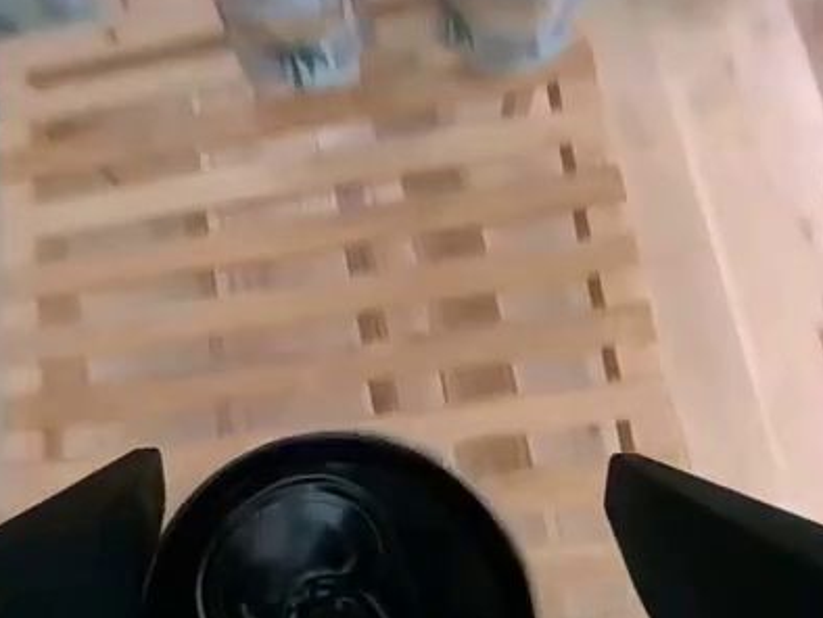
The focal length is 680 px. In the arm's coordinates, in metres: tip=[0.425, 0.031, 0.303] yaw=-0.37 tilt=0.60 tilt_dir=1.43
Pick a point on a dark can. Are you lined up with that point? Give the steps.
Dark can: at (337, 589)
Going straight down, the gripper lands at: (404, 475)
Offset right in the image: about -0.010 m
Offset up in the image: about -0.017 m
Image right, in the arm's axes = (cos(yaw), sin(yaw)) = (cos(-0.37), sin(-0.37)) = (0.932, -0.362)
Image up, in the arm's axes = (-sin(yaw), cos(yaw)) = (0.362, 0.932)
Move = offset right * image right + offset up * image up = -0.010 * (0.932, -0.362) + (-0.017) * (0.362, 0.932) = (-0.015, -0.012) m
Target = tip + move = (0.425, 0.031) + (-0.015, -0.012) = (0.410, 0.019) m
Length of the move = sqrt((-0.015)^2 + (-0.012)^2) = 0.019 m
Lined up (within 0.02 m)? 0.019 < 0.02, so yes
